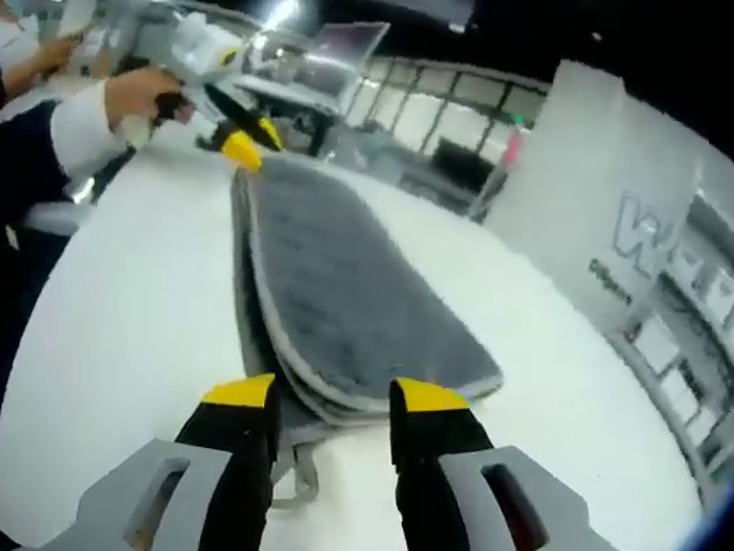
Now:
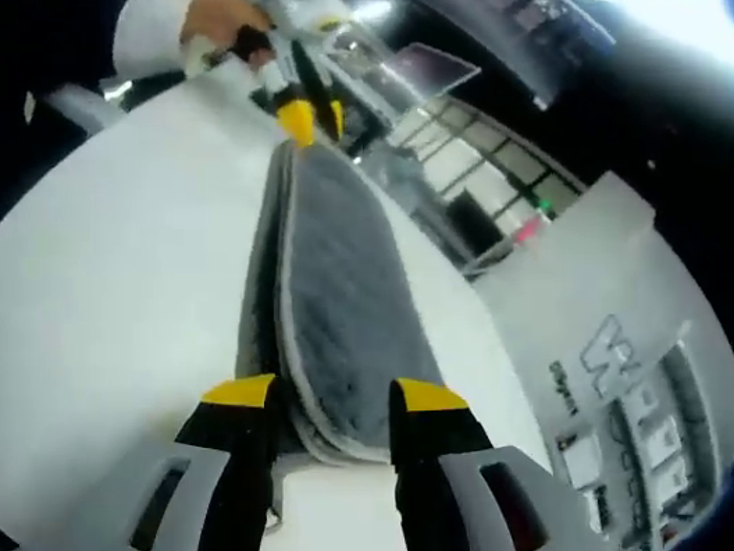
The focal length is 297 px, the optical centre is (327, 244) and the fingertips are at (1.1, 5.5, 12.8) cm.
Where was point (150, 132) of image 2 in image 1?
[119, 213]
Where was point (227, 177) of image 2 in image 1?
[197, 219]
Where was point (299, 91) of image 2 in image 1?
[229, 126]
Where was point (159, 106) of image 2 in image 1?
[119, 186]
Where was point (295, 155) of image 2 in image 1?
[248, 178]
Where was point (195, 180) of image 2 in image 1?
[168, 234]
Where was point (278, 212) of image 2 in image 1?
[246, 231]
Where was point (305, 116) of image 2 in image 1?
[242, 144]
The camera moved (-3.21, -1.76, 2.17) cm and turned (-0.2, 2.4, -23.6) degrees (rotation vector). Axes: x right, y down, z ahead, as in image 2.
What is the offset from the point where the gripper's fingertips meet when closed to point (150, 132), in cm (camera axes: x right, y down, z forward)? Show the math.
Same point in image 1: (119, 213)
Lens distortion: too large to triangulate
Estimated depth ≈ 17.8 cm
Right of the camera ≈ -13.0 cm
Down from the camera ≈ -8.2 cm
From the fingertips = (right, down, depth) - fingertips = (-13.0, -8.2, 17.8) - (1.1, 5.5, 12.8) = (-14.1, -13.7, 5.0) cm
Between the fingers? no
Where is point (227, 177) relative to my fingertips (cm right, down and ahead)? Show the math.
Same point in image 1: (197, 219)
Lens distortion: too large to triangulate
Estimated depth ≈ 22.6 cm
Right of the camera ≈ -8.2 cm
Down from the camera ≈ -5.5 cm
From the fingertips = (right, down, depth) - fingertips = (-8.2, -5.5, 22.6) - (1.1, 5.5, 12.8) = (-9.3, -11.0, 9.8) cm
Between the fingers? no
